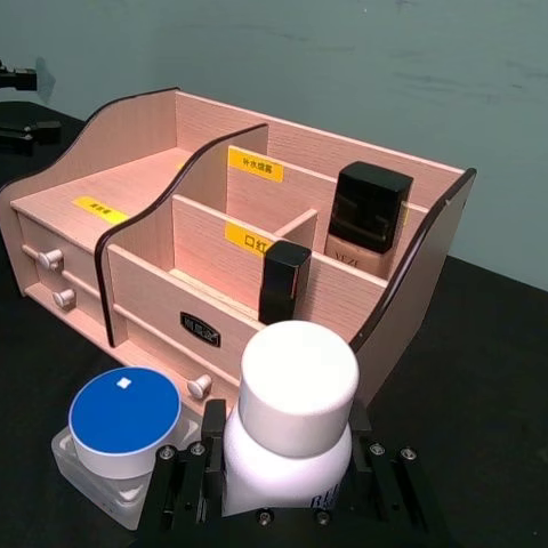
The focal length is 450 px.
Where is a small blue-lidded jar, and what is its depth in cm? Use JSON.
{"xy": [125, 413], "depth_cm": 21.9}
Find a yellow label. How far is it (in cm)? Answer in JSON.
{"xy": [255, 164], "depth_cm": 32.8}
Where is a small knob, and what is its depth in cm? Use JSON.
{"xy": [199, 387], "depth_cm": 27.3}
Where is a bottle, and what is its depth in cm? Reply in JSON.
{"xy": [287, 438], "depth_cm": 12.1}
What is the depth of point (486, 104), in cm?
40.5
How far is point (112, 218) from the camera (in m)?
0.318
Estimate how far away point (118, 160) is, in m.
0.393
